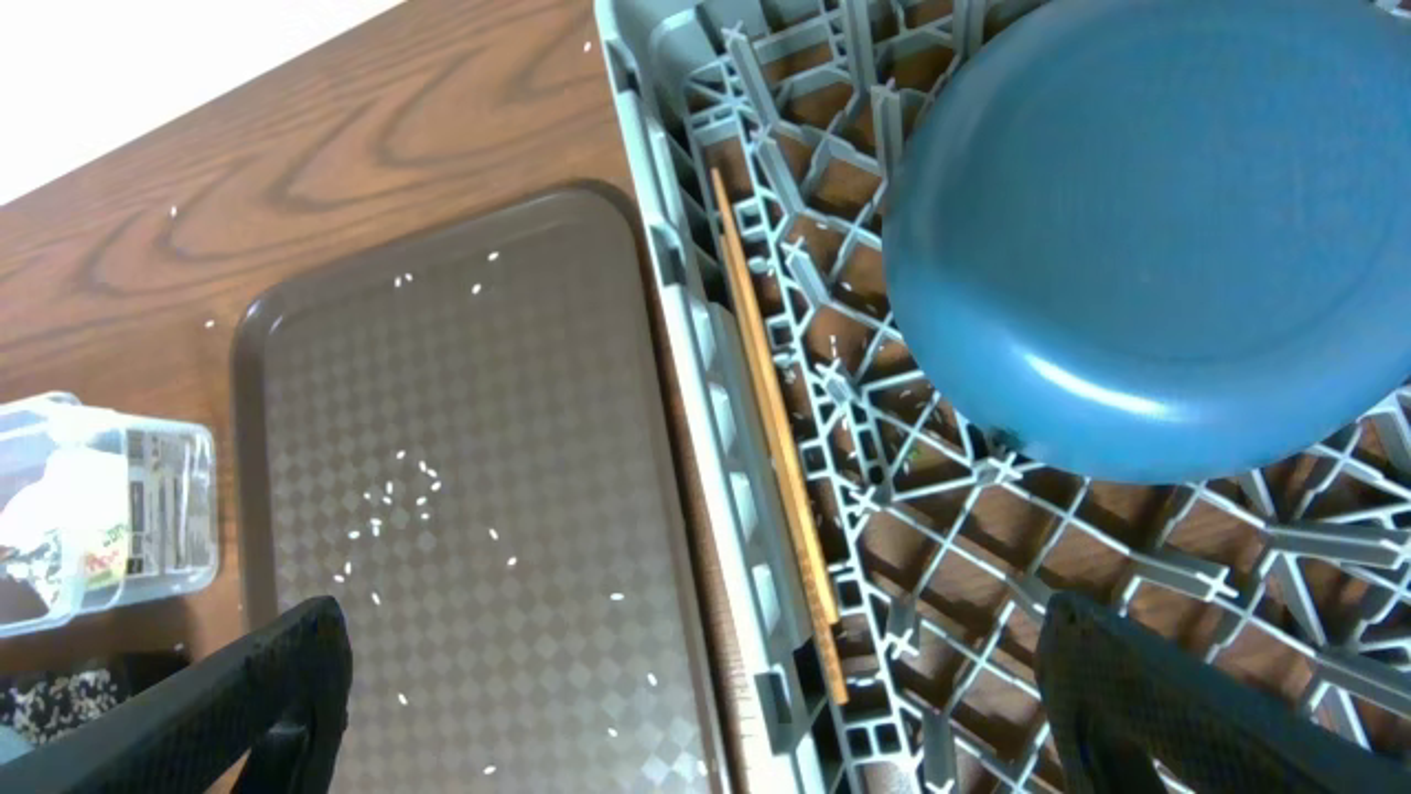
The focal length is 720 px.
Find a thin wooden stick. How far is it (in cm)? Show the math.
Location: (737, 274)
Endpoints: (713, 168), (845, 701)
Apparent span = sqrt((845 - 713)^2 + (701 - 168)^2) = 549 px
Actual span: about 27.5 cm
Depth = focal length * actual span / apparent span = 720 * 27.5 / 549 = 36.1 cm
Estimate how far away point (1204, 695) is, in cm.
6.5
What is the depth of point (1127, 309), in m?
0.241
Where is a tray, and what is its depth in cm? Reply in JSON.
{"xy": [457, 486], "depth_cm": 43.0}
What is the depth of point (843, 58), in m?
0.377
